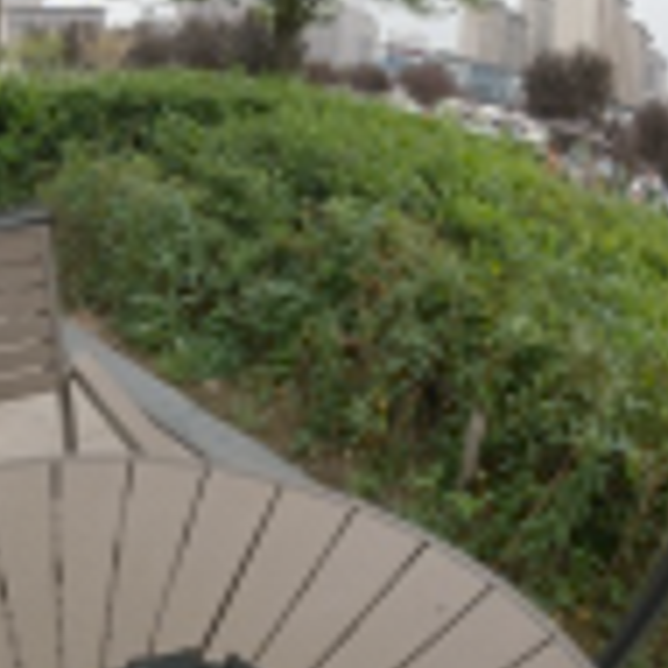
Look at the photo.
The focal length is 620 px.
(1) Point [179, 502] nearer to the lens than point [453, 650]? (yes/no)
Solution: no
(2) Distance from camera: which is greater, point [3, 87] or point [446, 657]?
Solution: Point [3, 87] is further.
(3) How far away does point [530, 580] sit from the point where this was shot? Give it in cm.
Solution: Depth: 154.1 centimetres.
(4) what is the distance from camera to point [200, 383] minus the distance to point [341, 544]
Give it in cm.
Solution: Point [200, 383] sits 177.5 centimetres further back.
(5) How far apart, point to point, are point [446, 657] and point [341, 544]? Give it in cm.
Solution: Approximately 14.0 centimetres.
